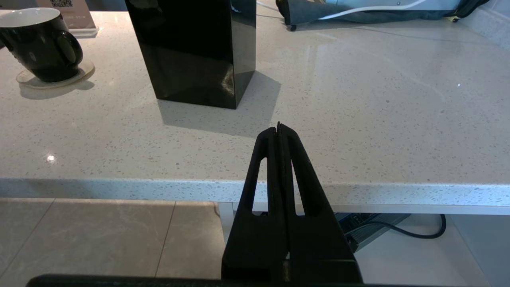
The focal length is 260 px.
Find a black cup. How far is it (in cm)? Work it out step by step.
Location: (38, 39)
Opposite edges: (16, 58), (67, 27)
Span in pixels = √((67 − 16)² + (58 − 27)²) = 60 px
True span ≈ 8.9 cm
Distance = focal length × true span ÷ span in pixels = 260 × 8.9 ÷ 60 = 38.6 cm
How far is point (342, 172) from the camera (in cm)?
29.5
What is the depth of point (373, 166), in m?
0.30
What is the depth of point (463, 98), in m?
0.40
